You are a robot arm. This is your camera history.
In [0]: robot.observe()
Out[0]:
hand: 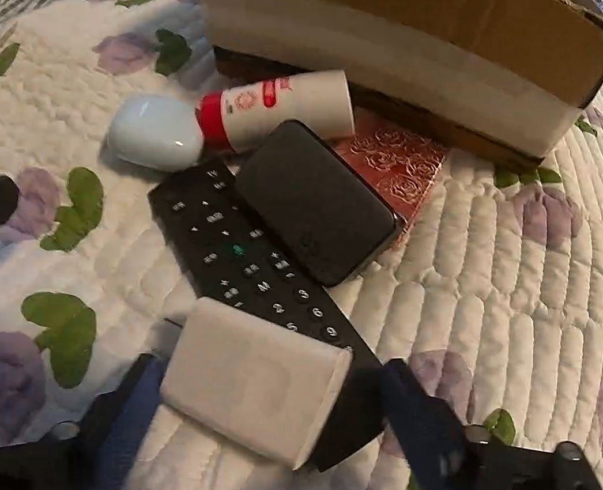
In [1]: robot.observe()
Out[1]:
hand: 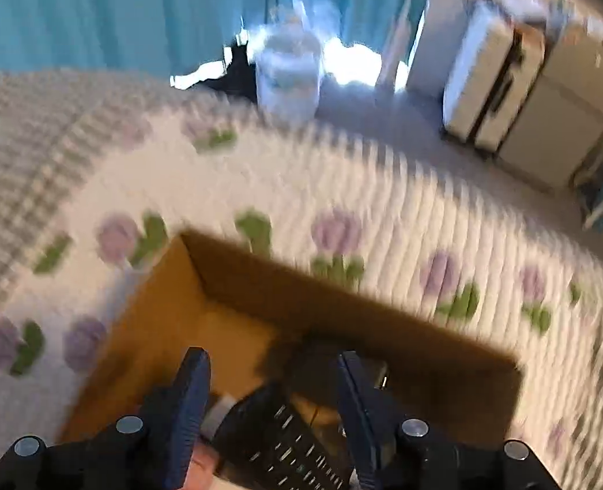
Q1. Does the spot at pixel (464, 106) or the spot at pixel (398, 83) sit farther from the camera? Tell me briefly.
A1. The spot at pixel (398, 83) sits farther back.

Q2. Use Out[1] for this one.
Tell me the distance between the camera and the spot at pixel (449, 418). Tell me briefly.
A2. It's roughly 0.214 m from the lens.

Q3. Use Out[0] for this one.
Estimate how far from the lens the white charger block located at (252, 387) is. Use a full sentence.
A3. The white charger block located at (252, 387) sits about 0.097 m away.

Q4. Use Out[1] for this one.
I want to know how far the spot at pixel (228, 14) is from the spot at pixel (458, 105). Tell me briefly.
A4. They're about 1.201 m apart.

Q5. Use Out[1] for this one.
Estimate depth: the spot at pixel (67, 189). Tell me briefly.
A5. Its depth is about 0.294 m.

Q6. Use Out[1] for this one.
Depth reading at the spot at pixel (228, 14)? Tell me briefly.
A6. Close to 1.531 m.

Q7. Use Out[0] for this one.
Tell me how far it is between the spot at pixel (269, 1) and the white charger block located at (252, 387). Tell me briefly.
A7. 0.174 m

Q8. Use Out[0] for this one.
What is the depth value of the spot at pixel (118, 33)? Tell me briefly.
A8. Roughly 0.187 m from the viewpoint.

